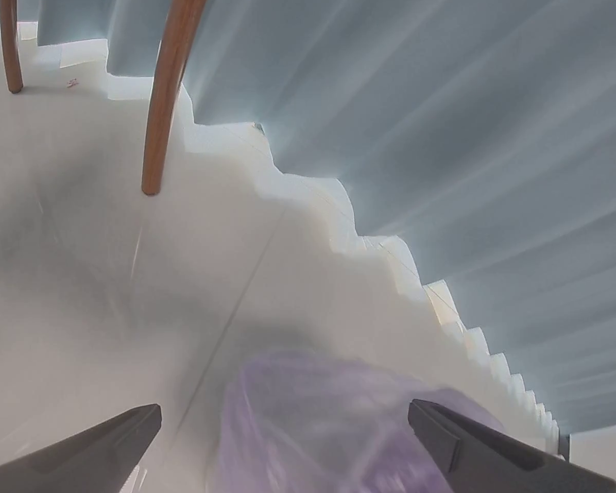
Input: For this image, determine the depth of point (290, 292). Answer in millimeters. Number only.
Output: 410
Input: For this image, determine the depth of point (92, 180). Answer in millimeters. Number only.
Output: 303
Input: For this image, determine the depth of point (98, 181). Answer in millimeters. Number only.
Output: 307
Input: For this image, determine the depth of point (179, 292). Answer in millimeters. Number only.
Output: 312
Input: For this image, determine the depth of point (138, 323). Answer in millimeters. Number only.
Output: 266
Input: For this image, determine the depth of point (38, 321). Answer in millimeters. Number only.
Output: 198
